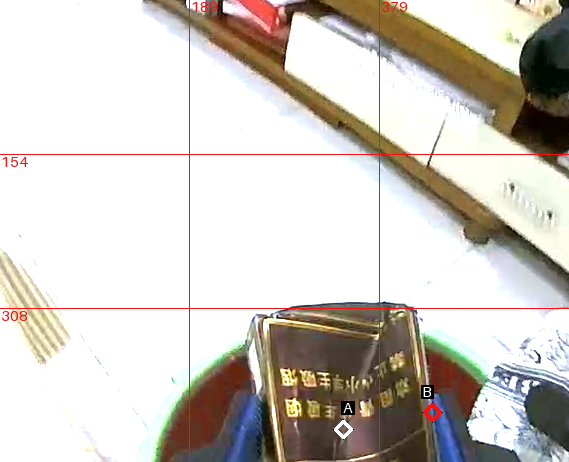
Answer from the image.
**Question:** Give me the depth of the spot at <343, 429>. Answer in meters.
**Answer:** 0.116

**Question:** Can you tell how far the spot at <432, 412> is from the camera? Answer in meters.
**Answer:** 0.111

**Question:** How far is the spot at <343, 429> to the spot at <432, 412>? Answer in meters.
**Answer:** 0.022

